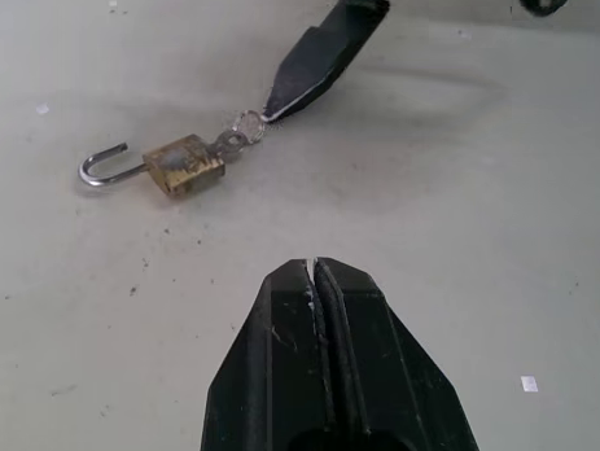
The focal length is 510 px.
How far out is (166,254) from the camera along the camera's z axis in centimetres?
17.1

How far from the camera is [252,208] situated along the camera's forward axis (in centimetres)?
18.7

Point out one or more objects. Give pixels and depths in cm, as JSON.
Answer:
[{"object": "brass padlock", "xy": [184, 163], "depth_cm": 18.9}]

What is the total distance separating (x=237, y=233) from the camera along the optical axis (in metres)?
0.179

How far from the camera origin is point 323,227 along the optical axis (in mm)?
184

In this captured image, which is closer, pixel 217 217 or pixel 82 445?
pixel 82 445

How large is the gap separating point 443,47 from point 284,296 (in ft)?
0.726

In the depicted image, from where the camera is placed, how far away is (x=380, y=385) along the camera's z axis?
64 millimetres

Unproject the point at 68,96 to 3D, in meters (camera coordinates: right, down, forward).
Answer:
(-0.100, -0.056, 0.215)

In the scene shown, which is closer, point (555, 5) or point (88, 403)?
point (88, 403)

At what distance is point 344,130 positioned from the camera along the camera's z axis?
21.7 cm

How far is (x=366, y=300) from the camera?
0.076 m

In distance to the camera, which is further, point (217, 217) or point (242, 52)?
point (242, 52)

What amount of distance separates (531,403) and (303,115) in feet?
0.451

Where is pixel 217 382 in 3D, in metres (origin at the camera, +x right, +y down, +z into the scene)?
(-0.011, 0.022, 0.069)

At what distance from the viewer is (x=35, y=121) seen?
0.204m

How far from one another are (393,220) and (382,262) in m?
0.020

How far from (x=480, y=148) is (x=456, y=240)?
0.053 meters
